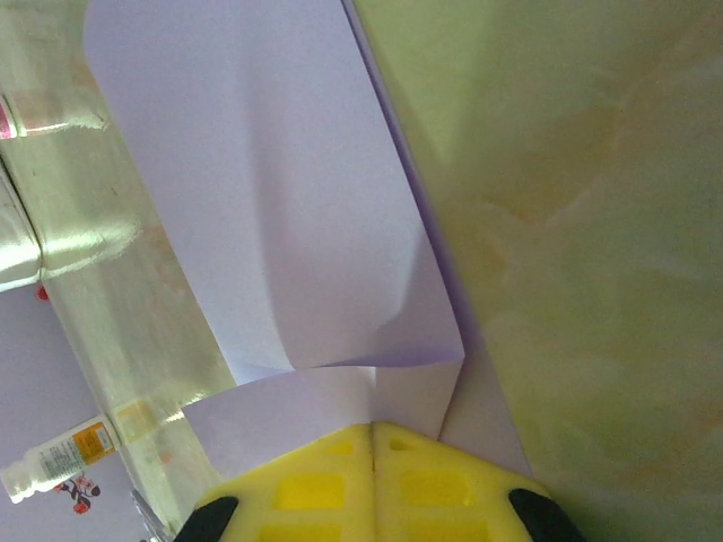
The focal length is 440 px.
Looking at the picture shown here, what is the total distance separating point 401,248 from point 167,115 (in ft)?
0.270

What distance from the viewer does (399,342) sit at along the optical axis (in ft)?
0.259

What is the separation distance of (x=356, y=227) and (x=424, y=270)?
1.5 centimetres

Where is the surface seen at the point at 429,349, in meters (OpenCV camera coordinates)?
(0.011, 0.013, 0.074)

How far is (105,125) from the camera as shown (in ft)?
0.516

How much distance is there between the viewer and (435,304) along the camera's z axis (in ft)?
0.229

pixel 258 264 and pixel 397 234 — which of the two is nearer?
pixel 397 234

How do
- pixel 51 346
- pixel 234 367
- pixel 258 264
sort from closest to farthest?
pixel 258 264 → pixel 234 367 → pixel 51 346

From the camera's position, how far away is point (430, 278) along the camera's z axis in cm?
6.9

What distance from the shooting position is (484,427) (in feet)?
0.235

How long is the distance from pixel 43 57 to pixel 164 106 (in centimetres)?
11.9

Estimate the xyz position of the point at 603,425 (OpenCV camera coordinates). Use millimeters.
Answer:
(31, 20, 56)

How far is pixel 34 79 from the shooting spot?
0.211m

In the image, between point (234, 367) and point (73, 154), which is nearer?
point (234, 367)

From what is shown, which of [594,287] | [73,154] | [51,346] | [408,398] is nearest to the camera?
[594,287]

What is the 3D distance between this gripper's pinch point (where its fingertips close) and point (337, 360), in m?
0.019

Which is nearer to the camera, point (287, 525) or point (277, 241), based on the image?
point (287, 525)

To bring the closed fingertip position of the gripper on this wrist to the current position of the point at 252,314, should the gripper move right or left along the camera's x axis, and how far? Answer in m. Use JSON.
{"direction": "left", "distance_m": 0.032}

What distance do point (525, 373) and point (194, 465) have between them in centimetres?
24.2

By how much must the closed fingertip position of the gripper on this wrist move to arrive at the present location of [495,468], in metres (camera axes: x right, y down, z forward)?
(0.019, -0.005, -0.023)

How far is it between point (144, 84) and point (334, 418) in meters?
0.103

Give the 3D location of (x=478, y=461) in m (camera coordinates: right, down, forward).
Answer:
(0.019, 0.031, 0.073)

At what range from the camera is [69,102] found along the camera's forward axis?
0.592ft

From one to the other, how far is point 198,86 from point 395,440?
87 millimetres

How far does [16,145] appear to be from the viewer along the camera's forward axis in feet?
1.044

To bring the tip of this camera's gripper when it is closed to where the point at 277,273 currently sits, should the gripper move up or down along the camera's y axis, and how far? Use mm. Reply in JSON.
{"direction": "up", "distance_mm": 36}

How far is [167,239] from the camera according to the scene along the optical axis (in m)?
0.150
